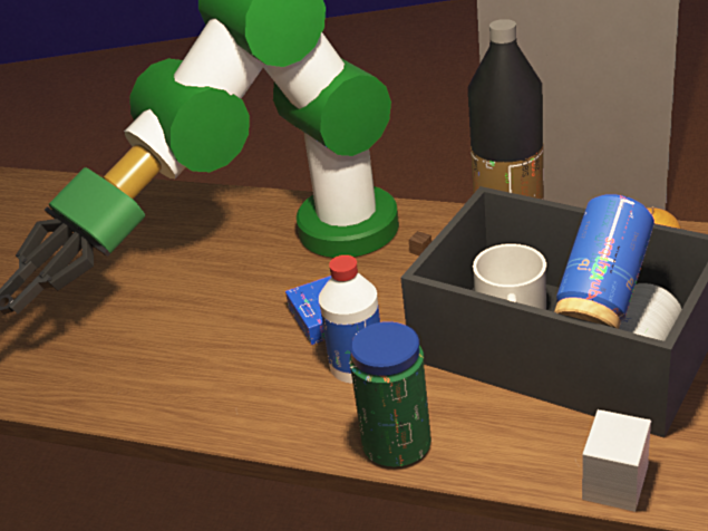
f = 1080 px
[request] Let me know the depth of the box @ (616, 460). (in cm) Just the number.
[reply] 101.3
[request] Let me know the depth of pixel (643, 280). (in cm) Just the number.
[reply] 125.8
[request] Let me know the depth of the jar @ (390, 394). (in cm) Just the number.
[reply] 105.8
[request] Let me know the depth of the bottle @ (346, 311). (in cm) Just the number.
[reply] 117.7
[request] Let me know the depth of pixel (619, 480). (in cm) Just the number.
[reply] 102.5
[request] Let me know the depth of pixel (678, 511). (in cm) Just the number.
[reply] 103.7
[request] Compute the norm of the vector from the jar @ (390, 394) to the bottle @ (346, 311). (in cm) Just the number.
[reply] 14.8
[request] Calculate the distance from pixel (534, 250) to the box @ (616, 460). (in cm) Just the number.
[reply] 32.3
